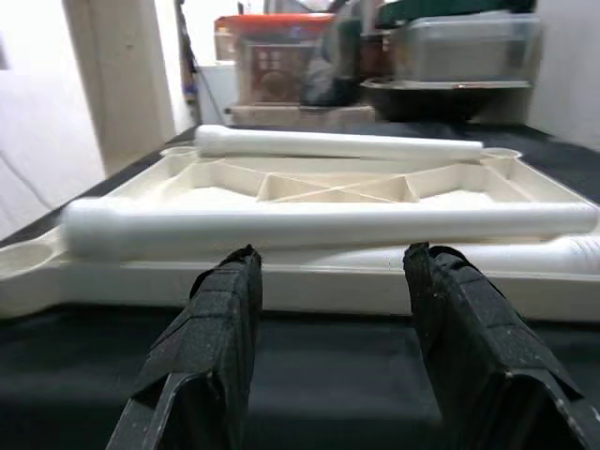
**Find how much deeper the point at 490,39 is than the point at 217,379 in this image. Use m.**
0.798 m

**Find how much deeper the point at 79,224 is than the point at 116,391 in this image. Use m.**
0.044 m

**Camera distance of the point at 291,40? Use m.**
1.237 m

**From the camera's point of view, is the point at 573,232 more than 0.2 m away?**
yes

**What's the range from the camera to the point at 319,114? Use m.**
1.295 m

